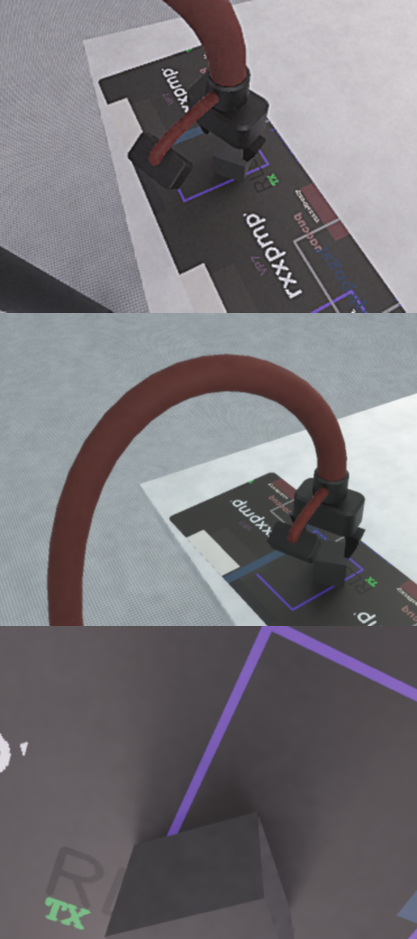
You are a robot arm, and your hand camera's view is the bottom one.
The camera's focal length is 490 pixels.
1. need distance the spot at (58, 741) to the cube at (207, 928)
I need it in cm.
8.3
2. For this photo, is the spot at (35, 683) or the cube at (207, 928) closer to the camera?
cube at (207, 928)
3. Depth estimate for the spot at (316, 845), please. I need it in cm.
18.9
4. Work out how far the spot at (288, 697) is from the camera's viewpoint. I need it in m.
0.164
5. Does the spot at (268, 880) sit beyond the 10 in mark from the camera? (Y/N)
N.
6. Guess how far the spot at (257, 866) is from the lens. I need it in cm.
15.3
